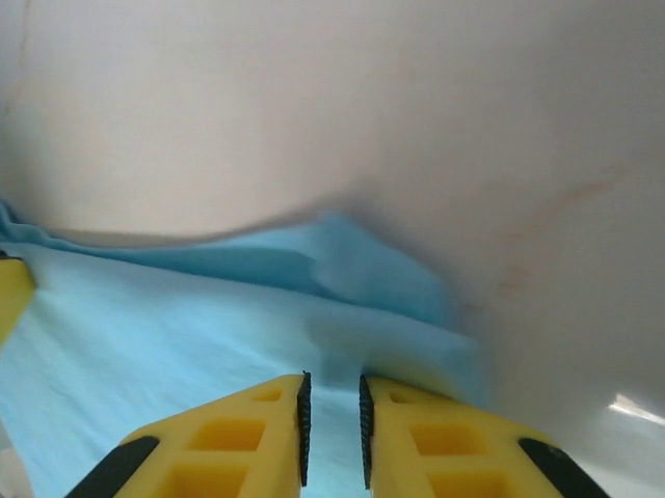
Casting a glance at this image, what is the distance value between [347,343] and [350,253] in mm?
22

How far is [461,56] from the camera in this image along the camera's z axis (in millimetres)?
68

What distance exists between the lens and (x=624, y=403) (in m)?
0.072

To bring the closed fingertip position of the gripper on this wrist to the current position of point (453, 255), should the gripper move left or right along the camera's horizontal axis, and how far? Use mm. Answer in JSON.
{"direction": "right", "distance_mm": 23}

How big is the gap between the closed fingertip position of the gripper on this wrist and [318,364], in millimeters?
12

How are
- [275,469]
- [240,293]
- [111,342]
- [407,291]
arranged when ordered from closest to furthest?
[275,469], [407,291], [240,293], [111,342]

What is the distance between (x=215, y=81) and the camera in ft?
0.315

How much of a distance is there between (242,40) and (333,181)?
0.037 m

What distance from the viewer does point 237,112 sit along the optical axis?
9.6cm

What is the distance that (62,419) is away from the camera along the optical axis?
209 mm

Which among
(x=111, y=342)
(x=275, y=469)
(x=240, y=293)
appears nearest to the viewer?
(x=275, y=469)

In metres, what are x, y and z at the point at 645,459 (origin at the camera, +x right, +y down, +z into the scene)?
(0.057, 0.038, 0.074)

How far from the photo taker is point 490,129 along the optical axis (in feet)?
0.227

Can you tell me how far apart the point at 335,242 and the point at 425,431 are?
0.140ft

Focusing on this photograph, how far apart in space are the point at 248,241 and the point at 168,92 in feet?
0.143

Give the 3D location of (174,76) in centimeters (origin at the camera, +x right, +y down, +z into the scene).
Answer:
(-3.9, -4.4, 10.2)

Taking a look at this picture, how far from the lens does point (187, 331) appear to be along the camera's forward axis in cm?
12.8

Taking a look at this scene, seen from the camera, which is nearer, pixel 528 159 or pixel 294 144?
pixel 528 159

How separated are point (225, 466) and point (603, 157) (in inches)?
2.87

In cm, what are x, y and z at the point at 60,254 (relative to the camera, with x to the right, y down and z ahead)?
(-10.4, 0.2, 15.6)

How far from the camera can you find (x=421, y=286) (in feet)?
0.278

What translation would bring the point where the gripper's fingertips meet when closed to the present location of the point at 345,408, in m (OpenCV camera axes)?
(0.003, 0.008, 0.011)

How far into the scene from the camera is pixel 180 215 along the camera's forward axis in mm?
118

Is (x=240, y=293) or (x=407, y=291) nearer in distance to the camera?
(x=407, y=291)

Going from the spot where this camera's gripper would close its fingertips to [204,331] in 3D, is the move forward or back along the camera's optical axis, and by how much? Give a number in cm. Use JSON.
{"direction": "forward", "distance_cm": 3.0}

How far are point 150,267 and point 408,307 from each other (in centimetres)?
8.7

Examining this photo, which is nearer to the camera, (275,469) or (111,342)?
(275,469)
